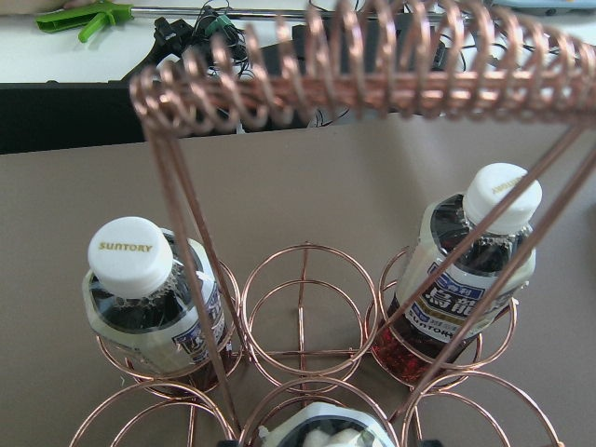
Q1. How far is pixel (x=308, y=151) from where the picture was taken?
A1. 48.9 cm.

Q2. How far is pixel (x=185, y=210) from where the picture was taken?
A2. 43.9 cm.

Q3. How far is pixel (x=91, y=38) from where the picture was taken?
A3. 75.0 cm.

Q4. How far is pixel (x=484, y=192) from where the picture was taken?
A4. 19.6 cm.

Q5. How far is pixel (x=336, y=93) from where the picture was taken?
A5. 7.9 cm.

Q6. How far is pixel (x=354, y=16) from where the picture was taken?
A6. 9.4 cm.

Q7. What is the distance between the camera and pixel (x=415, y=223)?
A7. 44.3 cm.

